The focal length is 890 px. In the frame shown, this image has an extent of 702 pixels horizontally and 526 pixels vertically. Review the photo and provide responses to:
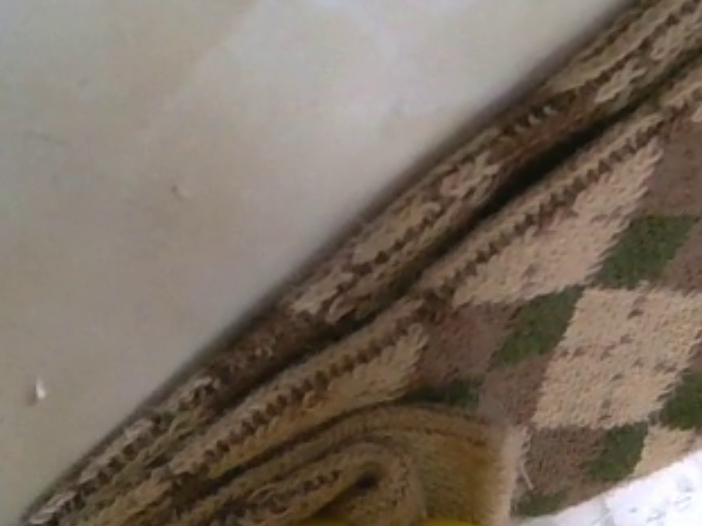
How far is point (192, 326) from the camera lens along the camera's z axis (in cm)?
7.7

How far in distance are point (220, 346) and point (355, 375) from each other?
0.013m

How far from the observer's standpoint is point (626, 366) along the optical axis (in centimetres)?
10.6

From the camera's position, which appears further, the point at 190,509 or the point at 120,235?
the point at 190,509

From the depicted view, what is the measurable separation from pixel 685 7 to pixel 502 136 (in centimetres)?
2.1

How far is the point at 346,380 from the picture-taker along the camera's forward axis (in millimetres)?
85

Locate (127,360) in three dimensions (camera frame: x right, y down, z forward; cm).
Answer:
(-1.9, 0.8, 7.5)

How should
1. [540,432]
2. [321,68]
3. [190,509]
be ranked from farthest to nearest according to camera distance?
1. [540,432]
2. [190,509]
3. [321,68]

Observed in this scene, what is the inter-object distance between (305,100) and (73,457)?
0.039m

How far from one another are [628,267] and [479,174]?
2.4 centimetres

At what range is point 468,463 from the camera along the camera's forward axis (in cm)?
9.5

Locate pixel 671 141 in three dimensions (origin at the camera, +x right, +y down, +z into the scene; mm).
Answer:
(31, -12, 86)

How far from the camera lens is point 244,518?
8.5 cm

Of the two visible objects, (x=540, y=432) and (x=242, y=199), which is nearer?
(x=242, y=199)

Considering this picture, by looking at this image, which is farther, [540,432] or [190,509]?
[540,432]

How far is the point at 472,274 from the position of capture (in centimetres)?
8.5

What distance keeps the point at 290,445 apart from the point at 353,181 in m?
0.028

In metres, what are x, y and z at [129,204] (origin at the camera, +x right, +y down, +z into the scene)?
(-0.016, -0.004, 0.064)

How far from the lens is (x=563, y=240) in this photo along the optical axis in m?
0.087

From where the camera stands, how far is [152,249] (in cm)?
6.8

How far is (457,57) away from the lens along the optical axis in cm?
7.1

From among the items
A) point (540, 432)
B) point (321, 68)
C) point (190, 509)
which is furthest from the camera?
point (540, 432)

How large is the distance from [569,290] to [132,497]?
4.8 cm
